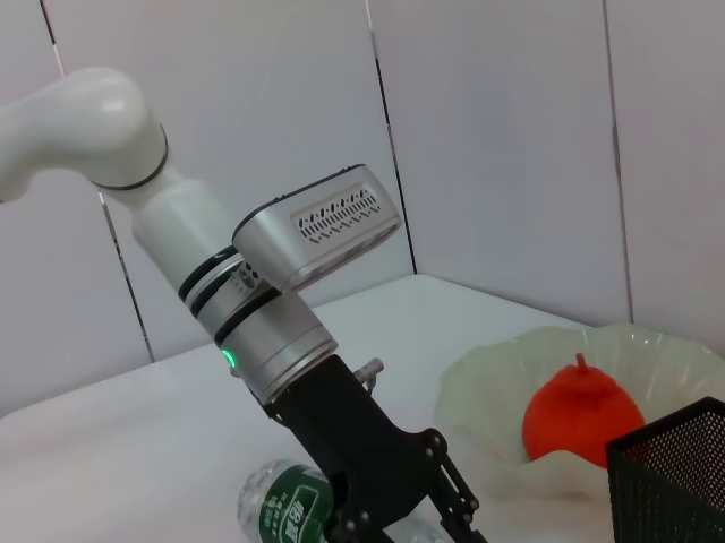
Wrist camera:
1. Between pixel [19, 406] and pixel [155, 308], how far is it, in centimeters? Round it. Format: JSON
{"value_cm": 20}
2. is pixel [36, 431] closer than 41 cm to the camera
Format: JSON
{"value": false}
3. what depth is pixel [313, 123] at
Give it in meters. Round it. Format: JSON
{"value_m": 0.94}
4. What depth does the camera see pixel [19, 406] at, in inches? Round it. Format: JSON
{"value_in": 33}
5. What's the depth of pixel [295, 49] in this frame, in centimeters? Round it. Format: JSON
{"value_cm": 91}
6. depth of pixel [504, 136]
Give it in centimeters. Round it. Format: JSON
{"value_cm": 78}
